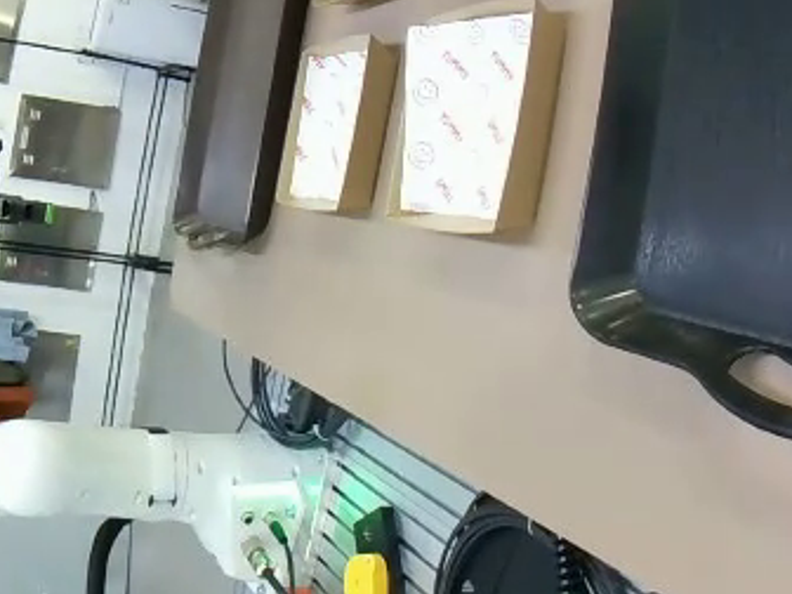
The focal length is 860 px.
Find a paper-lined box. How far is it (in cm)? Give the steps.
Position in the image: (345, 90)
Opposite edges: (321, 211), (355, 37)
Size in the image = √((355 - 321)² + (211 - 37)²) = 177 px
Physical size ≈ 14.9 cm
Distance = focal length × physical size / size in the image = 860 × 14.9 / 177 = 72.4 cm
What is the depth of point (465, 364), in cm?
52.5
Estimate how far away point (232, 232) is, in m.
0.88
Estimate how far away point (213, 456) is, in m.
1.01
